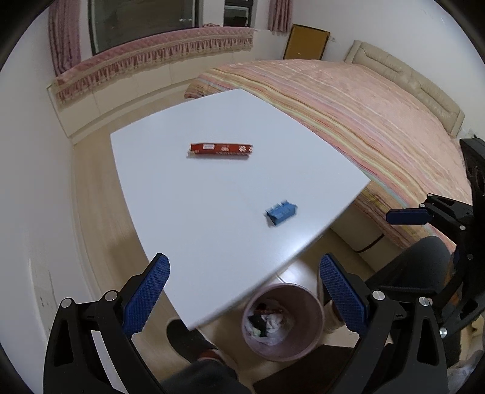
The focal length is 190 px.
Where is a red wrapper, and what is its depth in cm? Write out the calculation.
Pixel: (204, 148)
Edge pixels: (190, 148), (252, 149)
Size in pixels = sqrt((252 - 190)^2 + (149 - 148)^2) = 62 px
Real size ≈ 9.2 cm
Distance from the camera = focal length * real size / size in pixels = 190 * 9.2 / 62 = 28.2 cm
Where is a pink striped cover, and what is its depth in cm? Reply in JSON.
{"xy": [361, 112], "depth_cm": 61.1}
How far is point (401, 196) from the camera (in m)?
0.39
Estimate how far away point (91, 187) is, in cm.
80.0
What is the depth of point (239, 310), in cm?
56.8
